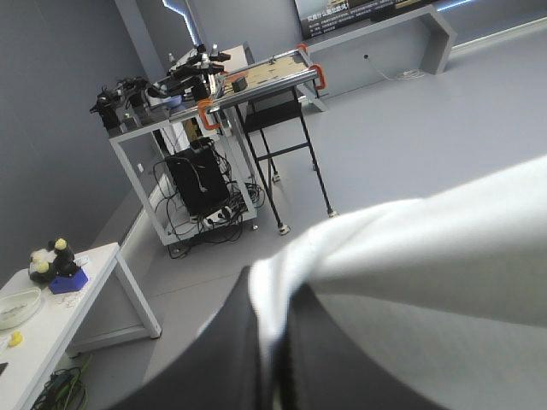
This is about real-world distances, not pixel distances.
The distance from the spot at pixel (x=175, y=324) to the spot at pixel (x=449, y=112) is 3.1 metres.
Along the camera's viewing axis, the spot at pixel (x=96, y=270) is 2.0 metres out.
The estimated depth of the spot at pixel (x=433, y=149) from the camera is 3.4 metres.
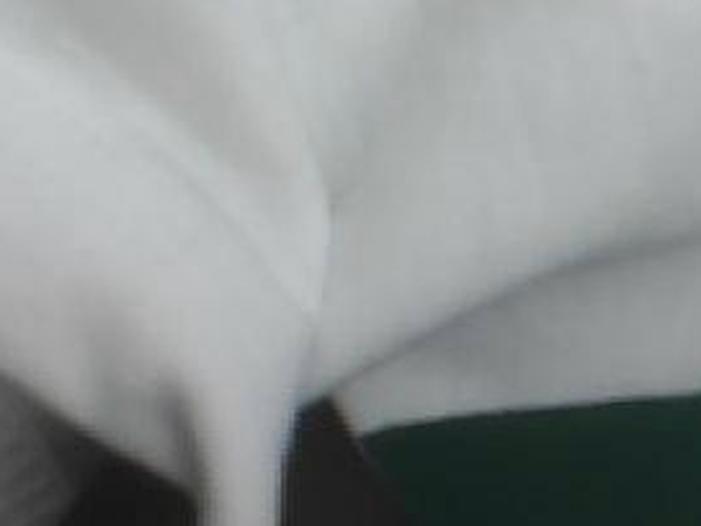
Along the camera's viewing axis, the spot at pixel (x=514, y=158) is 0.1 metres out.
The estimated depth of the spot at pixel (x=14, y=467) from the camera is 0.1 metres.
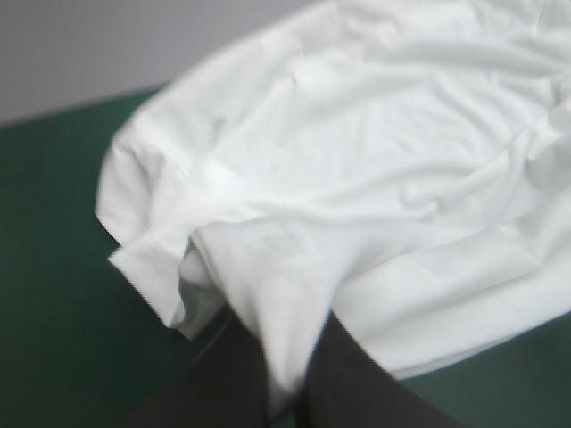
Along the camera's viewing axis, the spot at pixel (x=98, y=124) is 0.4 metres out.
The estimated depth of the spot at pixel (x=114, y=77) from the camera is 0.4 metres.
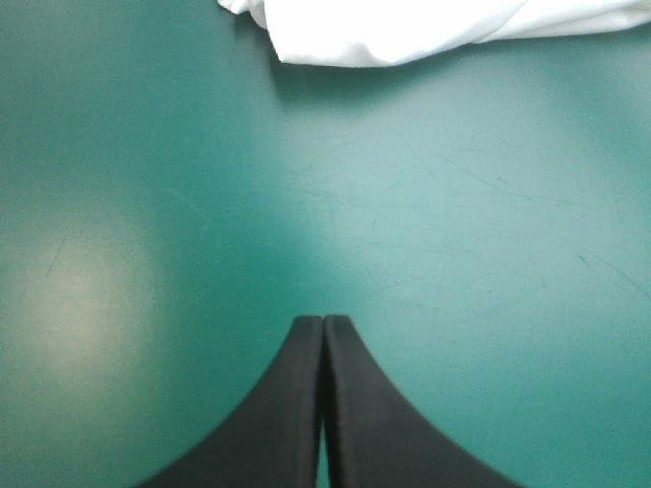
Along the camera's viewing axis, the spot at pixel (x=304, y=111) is 0.3 metres out.
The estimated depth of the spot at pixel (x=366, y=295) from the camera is 0.3 metres.
